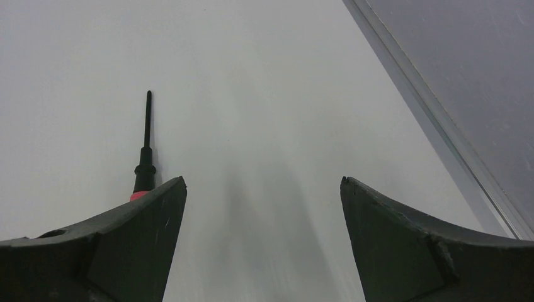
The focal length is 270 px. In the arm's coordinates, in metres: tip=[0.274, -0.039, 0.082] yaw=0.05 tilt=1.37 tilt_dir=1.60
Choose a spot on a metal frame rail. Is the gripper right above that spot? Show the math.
Metal frame rail: pixel (434, 119)
Where the gripper would land: (257, 216)
Error right in the image ≈ 0.189 m
Error up in the image ≈ 0.109 m
Image right, in the arm's axes = (cos(yaw), sin(yaw)) = (cos(0.05), sin(0.05)) = (0.999, 0.050)
Image up, in the arm's axes = (-sin(yaw), cos(yaw)) = (-0.050, 0.999)
Move = error right × image right + error up × image up = 0.189 × (0.999, 0.050) + 0.109 × (-0.050, 0.999) = (0.183, 0.118) m
Goal = tip + move = (0.274, -0.039) + (0.183, 0.118) = (0.457, 0.079) m
Length of the move = √(0.183² + 0.118²) = 0.218 m
Lined up (within 0.02 m)? 0.218 ≥ 0.02, so no
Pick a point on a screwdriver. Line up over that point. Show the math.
Screwdriver: pixel (145, 151)
Where the gripper would land: (257, 216)
Error right in the image ≈ -0.094 m
Error up in the image ≈ 0.050 m
Image right, in the arm's axes = (cos(yaw), sin(yaw)) = (cos(0.05), sin(0.05)) = (0.999, 0.050)
Image up, in the arm's axes = (-sin(yaw), cos(yaw)) = (-0.050, 0.999)
Move = error right × image right + error up × image up = -0.094 × (0.999, 0.050) + 0.050 × (-0.050, 0.999) = (-0.096, 0.045) m
Goal = tip + move = (0.274, -0.039) + (-0.096, 0.045) = (0.178, 0.006) m
Length of the move = √((-0.096)² + 0.045²) = 0.106 m
Lined up before moving (within 0.02 m)? 0.106 ≥ 0.02, so no
